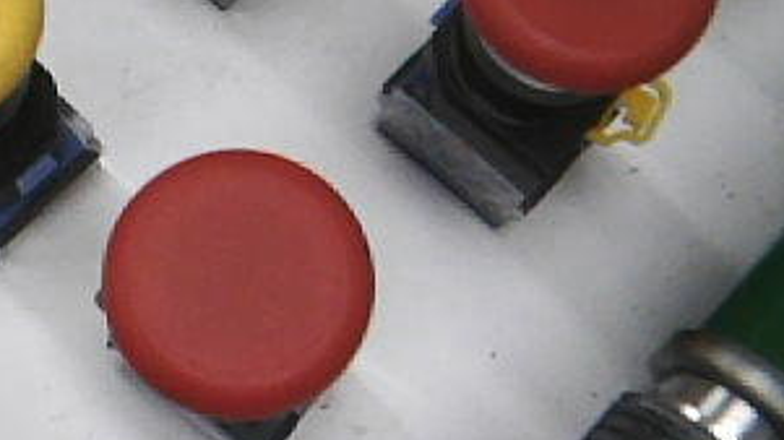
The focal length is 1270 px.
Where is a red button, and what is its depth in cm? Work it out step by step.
Pixel: (235, 298)
Endpoints: (143, 189), (333, 379)
Size in the image = √((333 − 143)² + (379 − 189)²) = 269 px
True size ≈ 3.8 cm
Distance from the camera = focal length × true size / size in the image = 1270 × 3.8 / 269 = 17.9 cm
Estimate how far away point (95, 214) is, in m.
0.252
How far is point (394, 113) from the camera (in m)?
0.244
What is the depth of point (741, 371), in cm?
17.9
